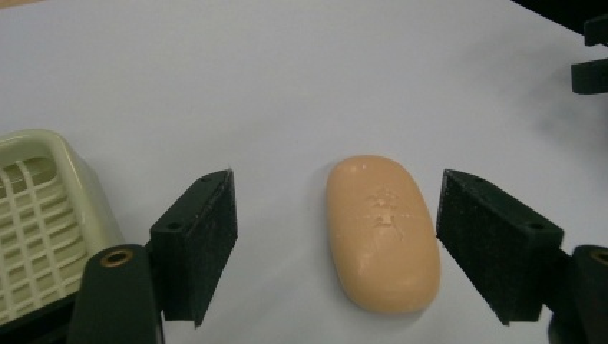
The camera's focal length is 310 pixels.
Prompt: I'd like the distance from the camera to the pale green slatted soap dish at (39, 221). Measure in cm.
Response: I'd say 15.1 centimetres.

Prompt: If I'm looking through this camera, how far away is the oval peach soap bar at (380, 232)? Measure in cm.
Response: That's 15.6 centimetres.

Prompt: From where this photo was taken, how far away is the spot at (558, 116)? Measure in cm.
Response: Close to 26.5 centimetres.

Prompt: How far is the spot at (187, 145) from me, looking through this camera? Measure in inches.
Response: It's about 8.1 inches away.

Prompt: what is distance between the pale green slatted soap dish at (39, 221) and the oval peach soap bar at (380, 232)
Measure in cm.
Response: I'd say 16.8 centimetres.

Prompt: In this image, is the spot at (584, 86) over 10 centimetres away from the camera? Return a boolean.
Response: True

